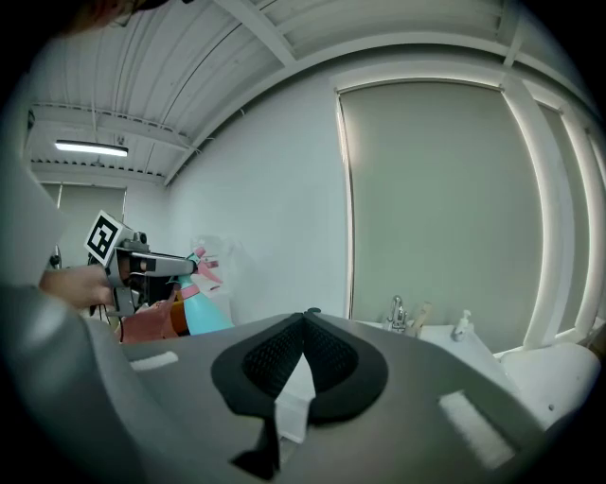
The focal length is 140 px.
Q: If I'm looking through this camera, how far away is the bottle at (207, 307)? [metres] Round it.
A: 0.19 metres or so.
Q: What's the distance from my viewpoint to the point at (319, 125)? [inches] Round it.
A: It's about 33 inches away.
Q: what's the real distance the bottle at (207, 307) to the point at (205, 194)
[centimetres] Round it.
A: 175 centimetres
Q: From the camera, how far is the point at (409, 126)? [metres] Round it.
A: Depth: 0.65 metres.
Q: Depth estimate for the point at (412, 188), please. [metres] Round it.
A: 0.69 metres.
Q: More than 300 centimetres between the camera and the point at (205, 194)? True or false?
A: False.
